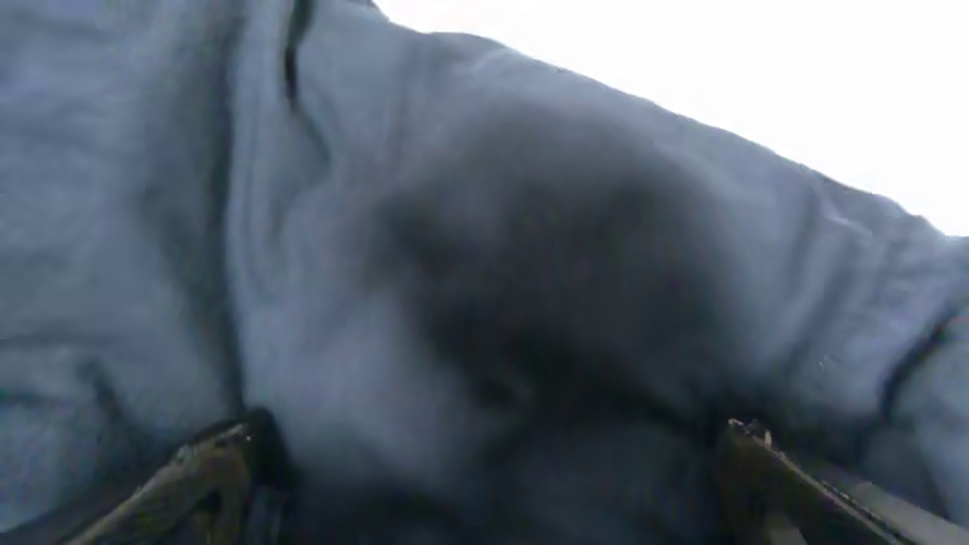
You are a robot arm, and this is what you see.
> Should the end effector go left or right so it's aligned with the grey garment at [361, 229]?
Left
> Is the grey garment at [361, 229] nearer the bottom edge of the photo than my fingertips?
No
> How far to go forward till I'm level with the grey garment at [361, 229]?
About 19 mm
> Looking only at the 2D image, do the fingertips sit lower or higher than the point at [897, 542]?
Higher
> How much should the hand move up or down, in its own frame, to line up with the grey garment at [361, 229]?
38 mm up
